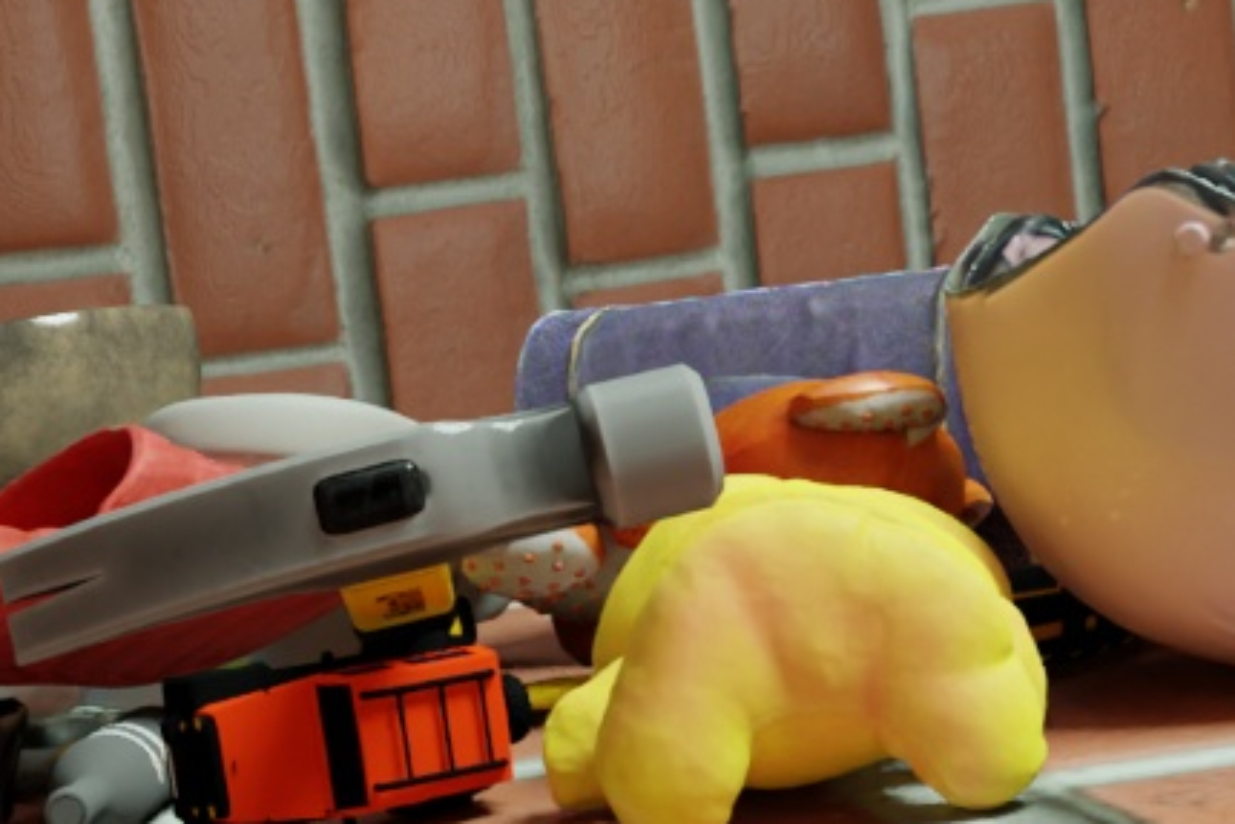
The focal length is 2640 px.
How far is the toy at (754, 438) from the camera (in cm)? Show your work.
Endpoints: (462, 572), (946, 404)
Actual span ≈ 17.9 cm
Apparent span = √((946 − 462)² + (572 − 404)²) = 512 px
Depth = focal length × actual span / apparent span = 2640 × 17.9 / 512 = 92.3 cm
